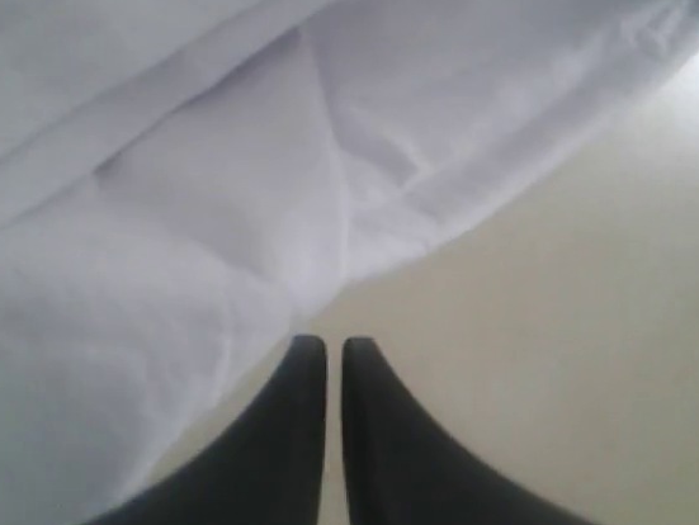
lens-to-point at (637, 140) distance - 10.2 inches.
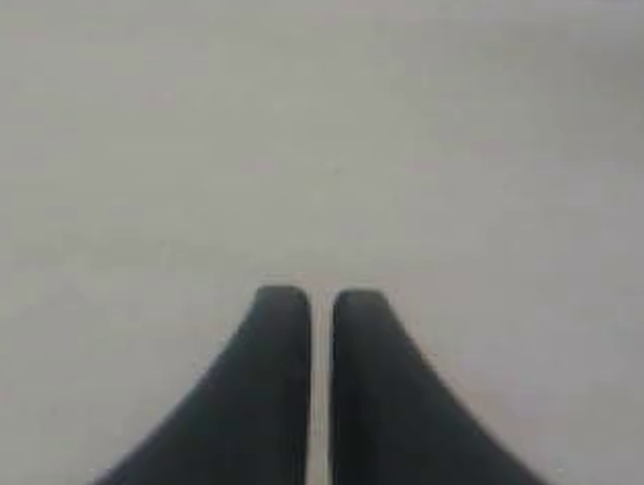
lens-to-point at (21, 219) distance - 18.0 inches.
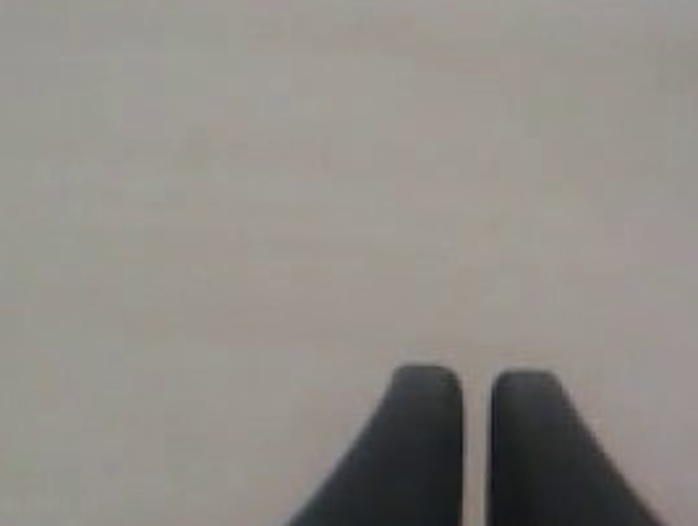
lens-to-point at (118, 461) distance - 15.6 inches.
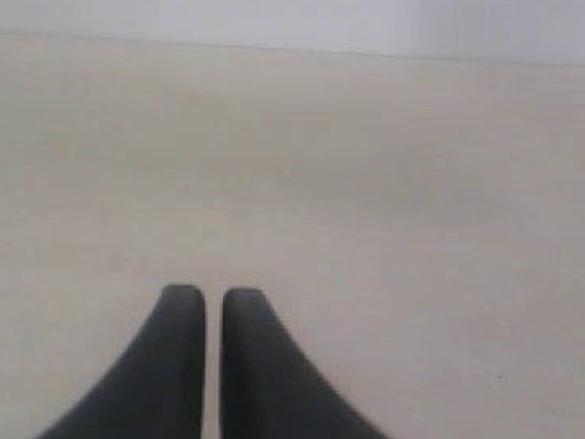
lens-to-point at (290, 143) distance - 22.0 inches.
